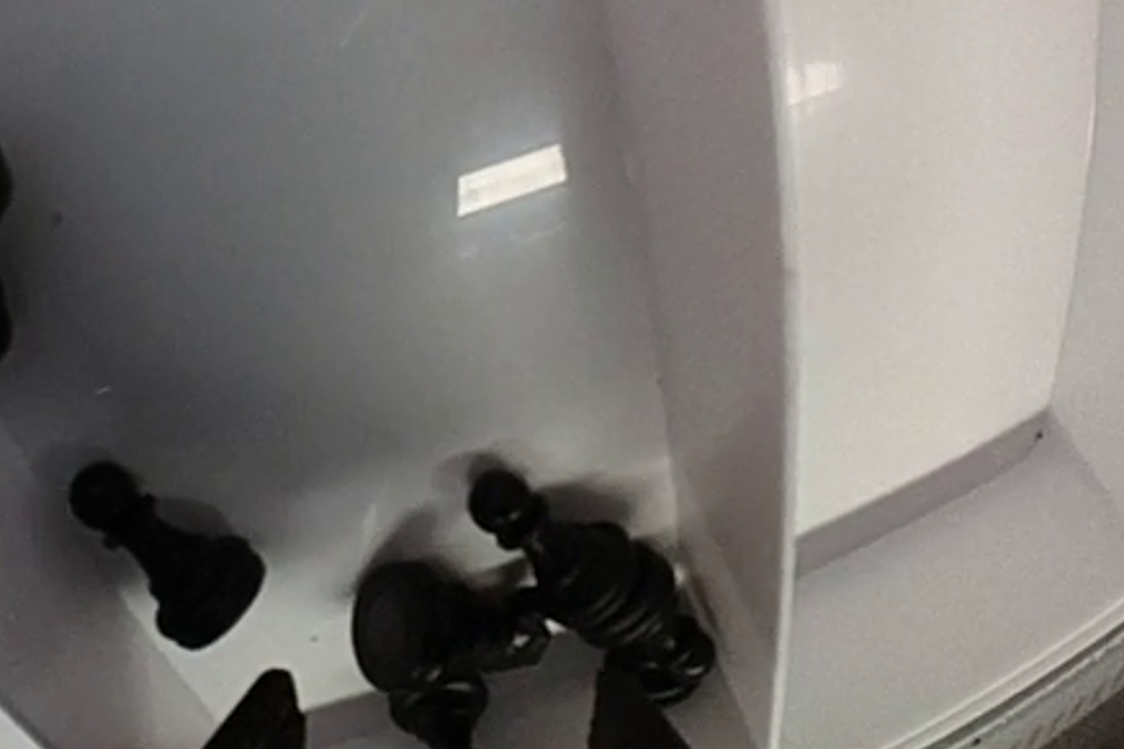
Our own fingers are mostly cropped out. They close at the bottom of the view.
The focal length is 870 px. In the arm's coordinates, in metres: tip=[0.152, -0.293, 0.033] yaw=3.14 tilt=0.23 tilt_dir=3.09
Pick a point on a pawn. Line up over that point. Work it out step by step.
Pawn: at (201, 575)
Going straight down, the gripper lands at: (420, 618)
Gap right in the image ≈ -0.027 m
Gap up in the image ≈ 0.012 m
Image right, in the arm's axes = (cos(yaw), sin(yaw)) = (cos(3.14), sin(3.14)) = (-1.000, 0.002)
Image up, in the arm's axes = (-sin(yaw), cos(yaw)) = (-0.002, -1.000)
Move = gap right × image right + gap up × image up = -0.027 × (-1.000, 0.002) + 0.012 × (-0.002, -1.000) = (0.027, -0.012) m
Goal = tip + move = (0.152, -0.293) + (0.027, -0.012) = (0.179, -0.305) m
Length of the move = √(0.027² + (-0.012)²) = 0.030 m
Lined up before moving (within 0.02 m)? 0.030 ≥ 0.02, so no
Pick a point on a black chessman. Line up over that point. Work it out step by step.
Black chessman: at (608, 588)
Going straight down, the gripper lands at: (420, 618)
Gap right in the image ≈ 0.024 m
Gap up in the image ≈ 0.004 m
Image right, in the arm's axes = (cos(yaw), sin(yaw)) = (cos(3.14), sin(3.14)) = (-1.000, 0.002)
Image up, in the arm's axes = (-sin(yaw), cos(yaw)) = (-0.002, -1.000)
Move = gap right × image right + gap up × image up = 0.024 × (-1.000, 0.002) + 0.004 × (-0.002, -1.000) = (-0.024, -0.004) m
Goal = tip + move = (0.152, -0.293) + (-0.024, -0.004) = (0.128, -0.297) m
Length of the move = √((-0.024)² + (-0.004)²) = 0.024 m
Lined up before moving (within 0.02 m)? 0.024 ≥ 0.02, so no
